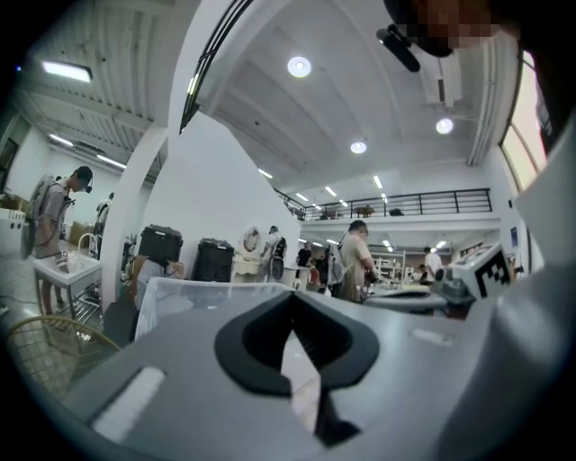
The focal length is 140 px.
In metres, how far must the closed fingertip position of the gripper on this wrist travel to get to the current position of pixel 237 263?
2.678

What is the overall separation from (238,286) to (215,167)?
9.375ft

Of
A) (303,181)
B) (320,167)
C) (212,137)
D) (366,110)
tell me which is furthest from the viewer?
(303,181)

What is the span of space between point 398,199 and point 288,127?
19.129ft

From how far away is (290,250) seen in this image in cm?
420.2

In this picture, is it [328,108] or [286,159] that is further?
[286,159]

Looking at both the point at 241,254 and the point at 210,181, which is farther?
the point at 241,254

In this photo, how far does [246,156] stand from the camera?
3154 mm

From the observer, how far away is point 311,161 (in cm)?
665.8

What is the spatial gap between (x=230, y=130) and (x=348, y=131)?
5.305 meters

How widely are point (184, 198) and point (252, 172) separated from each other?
175.8cm

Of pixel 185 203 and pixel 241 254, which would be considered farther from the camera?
pixel 241 254

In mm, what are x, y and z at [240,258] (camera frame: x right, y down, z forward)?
(-1062, 735, 2838)

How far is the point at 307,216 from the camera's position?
25.896 ft

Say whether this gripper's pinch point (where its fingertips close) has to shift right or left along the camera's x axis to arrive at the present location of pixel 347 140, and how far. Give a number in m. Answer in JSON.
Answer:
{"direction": "right", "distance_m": 2.489}

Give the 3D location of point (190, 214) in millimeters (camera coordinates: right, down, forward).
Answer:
(-1846, -200, 2209)

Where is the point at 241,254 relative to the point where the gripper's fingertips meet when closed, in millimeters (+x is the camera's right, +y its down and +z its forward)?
(-1087, 605, 2842)

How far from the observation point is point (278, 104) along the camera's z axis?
13.447ft

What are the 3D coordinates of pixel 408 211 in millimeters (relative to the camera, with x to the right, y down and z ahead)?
(4966, -596, 4587)

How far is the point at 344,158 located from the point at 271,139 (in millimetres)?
3613

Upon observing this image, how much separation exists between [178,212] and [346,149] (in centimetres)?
651.7

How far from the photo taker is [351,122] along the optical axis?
4.142m

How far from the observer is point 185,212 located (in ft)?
7.055

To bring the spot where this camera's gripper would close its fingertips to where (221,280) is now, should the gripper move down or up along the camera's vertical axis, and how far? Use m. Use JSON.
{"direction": "down", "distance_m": 0.826}

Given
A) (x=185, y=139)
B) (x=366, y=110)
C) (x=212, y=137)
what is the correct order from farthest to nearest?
(x=366, y=110), (x=212, y=137), (x=185, y=139)

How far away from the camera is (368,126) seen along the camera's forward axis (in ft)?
13.248

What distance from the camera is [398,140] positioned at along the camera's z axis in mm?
3981
